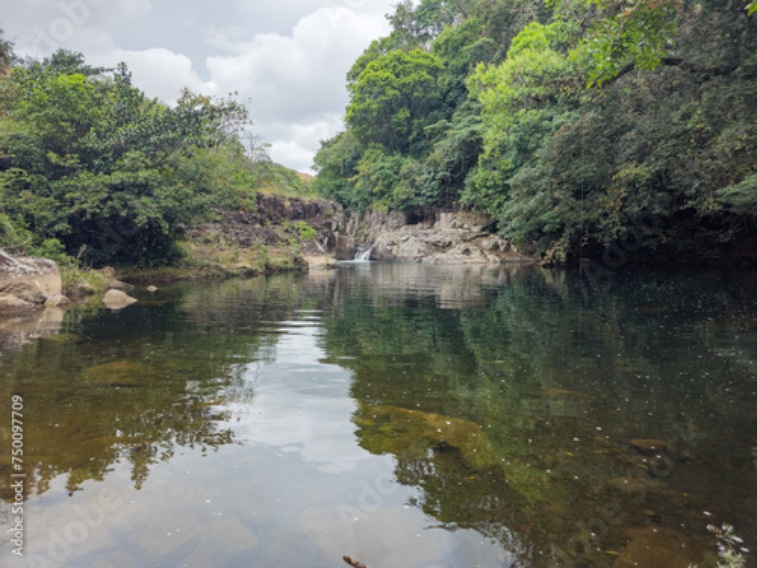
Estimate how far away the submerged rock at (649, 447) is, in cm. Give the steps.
Edges: (630, 445), (670, 446)
True size ≈ 36.8 cm
Apparent size = √((670 − 630)² + (446 − 445)²) = 40 px
Focal length ≈ 450 px
Distance = focal length × true size ÷ apparent size = 450 × 36.8 ÷ 40 = 414.0 cm
